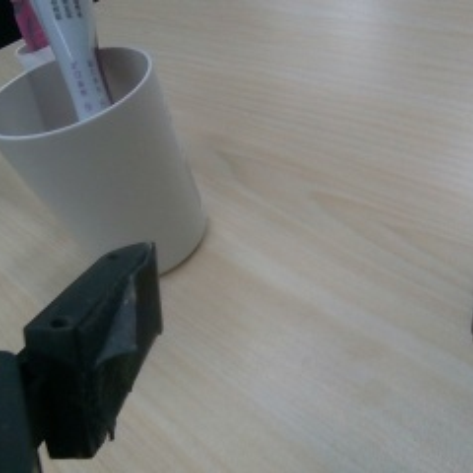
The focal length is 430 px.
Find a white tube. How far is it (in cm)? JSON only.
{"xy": [67, 20], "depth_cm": 17.8}
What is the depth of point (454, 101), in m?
0.30
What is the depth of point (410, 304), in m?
0.20
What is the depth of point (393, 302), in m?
0.20
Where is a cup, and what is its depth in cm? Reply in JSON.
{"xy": [101, 164], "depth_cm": 18.7}
